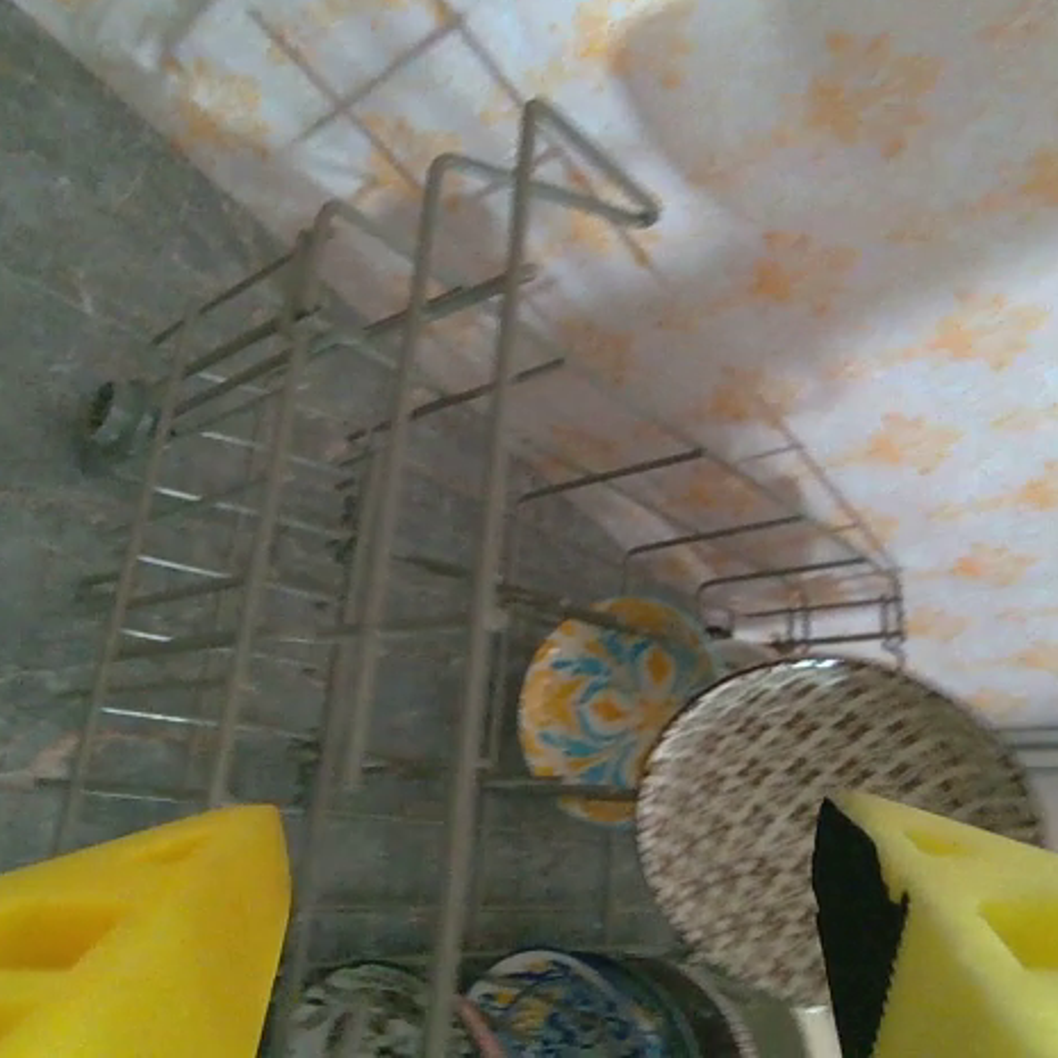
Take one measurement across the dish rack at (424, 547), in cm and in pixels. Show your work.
True size ≈ 38.1 cm
Opposite edges: (103, 836), (700, 444)
Size in pixels = sqrt((700 - 103)^2 + (836 - 444)^2) = 714 px
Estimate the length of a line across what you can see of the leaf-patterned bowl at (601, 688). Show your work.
True size ≈ 11.7 cm
Opposite edges: (543, 777), (670, 605)
Size in pixels = sqrt((670 - 543)^2 + (777 - 605)^2) = 214 px
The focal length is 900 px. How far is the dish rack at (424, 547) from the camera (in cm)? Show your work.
Depth = focal length * true size / size in pixels = 900 * 38.1 / 714 = 48.0 cm
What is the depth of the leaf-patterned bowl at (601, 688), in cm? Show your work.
Depth = focal length * true size / size in pixels = 900 * 11.7 / 214 = 49.2 cm
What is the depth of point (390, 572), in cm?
49.0
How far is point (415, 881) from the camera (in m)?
0.463
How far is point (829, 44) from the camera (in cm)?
33.3
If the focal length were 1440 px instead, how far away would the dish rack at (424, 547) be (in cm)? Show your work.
Depth = focal length * true size / size in pixels = 1440 * 38.1 / 714 = 76.8 cm
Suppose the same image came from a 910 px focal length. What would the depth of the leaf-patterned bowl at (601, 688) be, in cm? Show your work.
Depth = focal length * true size / size in pixels = 910 * 11.7 / 214 = 49.8 cm
